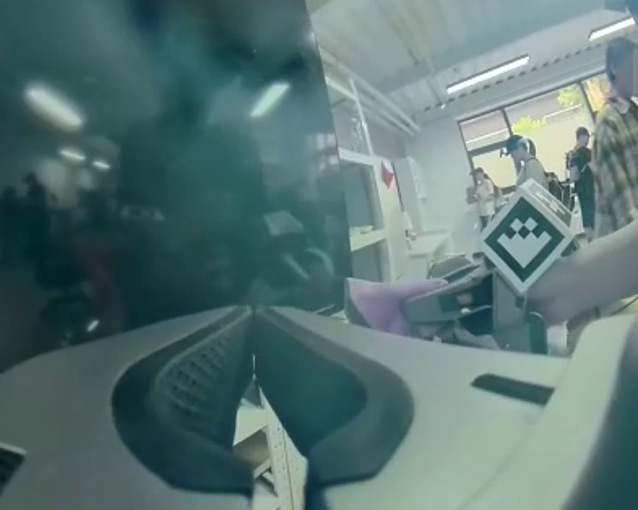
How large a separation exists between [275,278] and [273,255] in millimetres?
31

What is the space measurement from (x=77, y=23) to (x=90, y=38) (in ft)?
0.099

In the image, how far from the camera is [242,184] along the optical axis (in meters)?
0.277

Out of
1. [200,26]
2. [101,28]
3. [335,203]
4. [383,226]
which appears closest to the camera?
[101,28]

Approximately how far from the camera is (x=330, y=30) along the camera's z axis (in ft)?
5.895

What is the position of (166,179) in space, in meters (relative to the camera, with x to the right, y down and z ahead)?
(-0.160, -0.075, 0.216)

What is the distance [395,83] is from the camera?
2937 mm

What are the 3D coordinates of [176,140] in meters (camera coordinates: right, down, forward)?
(-0.154, -0.122, 0.215)

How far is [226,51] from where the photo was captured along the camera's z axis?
0.233 meters

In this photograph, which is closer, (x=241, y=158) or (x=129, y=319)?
(x=129, y=319)

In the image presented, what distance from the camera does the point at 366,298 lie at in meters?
0.327

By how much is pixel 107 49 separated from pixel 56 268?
0.822 ft

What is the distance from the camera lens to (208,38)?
0.699ft

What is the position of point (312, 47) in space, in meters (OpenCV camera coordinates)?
(0.009, -0.353, 0.332)

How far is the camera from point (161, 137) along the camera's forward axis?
0.204 metres

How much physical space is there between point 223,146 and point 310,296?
9.51 inches

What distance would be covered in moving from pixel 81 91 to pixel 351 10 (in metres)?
2.587

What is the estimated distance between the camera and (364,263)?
1.645 m

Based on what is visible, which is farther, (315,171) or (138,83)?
(315,171)

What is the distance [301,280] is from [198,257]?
5.92 inches

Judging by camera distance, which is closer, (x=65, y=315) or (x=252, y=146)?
(x=65, y=315)

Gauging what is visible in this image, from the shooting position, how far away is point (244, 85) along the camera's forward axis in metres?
0.259

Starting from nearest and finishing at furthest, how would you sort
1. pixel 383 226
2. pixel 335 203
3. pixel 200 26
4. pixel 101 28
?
pixel 101 28 < pixel 200 26 < pixel 335 203 < pixel 383 226
